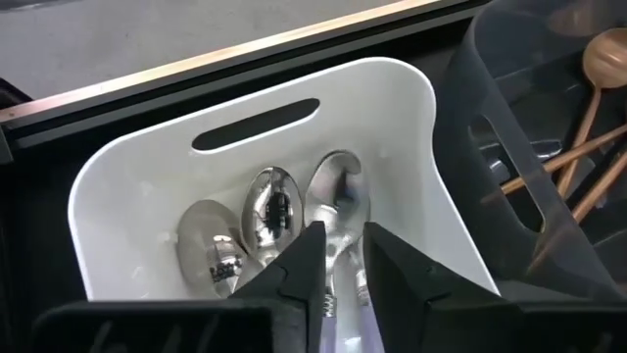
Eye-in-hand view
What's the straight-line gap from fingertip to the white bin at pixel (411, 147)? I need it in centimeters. around 5.3 cm
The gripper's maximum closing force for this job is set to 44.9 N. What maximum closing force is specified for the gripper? 44.9 N
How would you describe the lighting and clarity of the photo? The scene is adequately lit and mostly clear, with bright reflections on the shiny metal.
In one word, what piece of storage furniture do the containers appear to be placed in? Drawer
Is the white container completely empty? No, it holds spoons.
